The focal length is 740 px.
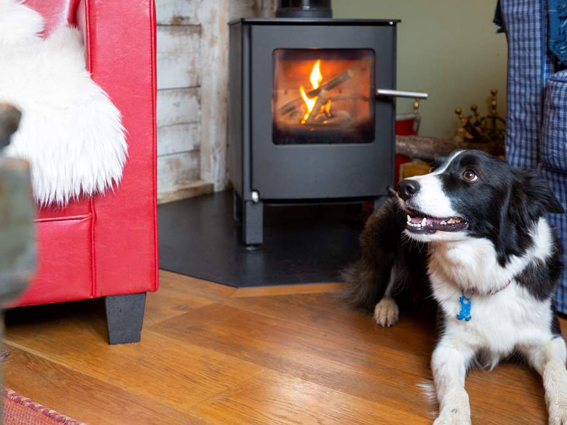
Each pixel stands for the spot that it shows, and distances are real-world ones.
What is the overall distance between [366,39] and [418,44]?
0.97 meters

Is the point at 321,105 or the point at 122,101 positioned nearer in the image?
the point at 122,101

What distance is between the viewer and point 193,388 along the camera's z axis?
1.52m

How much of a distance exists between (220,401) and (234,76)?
1.52m

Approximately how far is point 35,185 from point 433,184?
2.59ft

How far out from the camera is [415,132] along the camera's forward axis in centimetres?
337

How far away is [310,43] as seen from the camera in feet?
8.10

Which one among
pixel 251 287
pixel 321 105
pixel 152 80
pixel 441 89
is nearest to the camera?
pixel 152 80

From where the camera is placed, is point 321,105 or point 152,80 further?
point 321,105

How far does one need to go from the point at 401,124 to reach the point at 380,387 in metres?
1.95

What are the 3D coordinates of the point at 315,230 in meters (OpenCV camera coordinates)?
(0.13, 0.07, 2.85)

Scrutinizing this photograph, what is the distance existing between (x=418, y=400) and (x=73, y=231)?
0.81 meters

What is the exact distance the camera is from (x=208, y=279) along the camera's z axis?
2247 mm

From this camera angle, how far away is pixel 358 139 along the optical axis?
8.48 feet

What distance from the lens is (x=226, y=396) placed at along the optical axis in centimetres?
149

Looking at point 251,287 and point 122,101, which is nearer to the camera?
point 122,101

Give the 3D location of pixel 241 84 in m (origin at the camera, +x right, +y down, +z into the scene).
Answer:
(-0.14, -0.44, 2.51)

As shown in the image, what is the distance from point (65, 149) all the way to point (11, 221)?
1.15 meters

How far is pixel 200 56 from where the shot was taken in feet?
11.0

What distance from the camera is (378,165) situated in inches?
102

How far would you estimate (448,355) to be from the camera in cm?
155

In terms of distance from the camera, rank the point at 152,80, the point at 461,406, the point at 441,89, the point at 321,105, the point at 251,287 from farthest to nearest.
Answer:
1. the point at 441,89
2. the point at 321,105
3. the point at 251,287
4. the point at 152,80
5. the point at 461,406

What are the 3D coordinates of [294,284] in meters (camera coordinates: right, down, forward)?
(0.03, 0.22, 2.21)
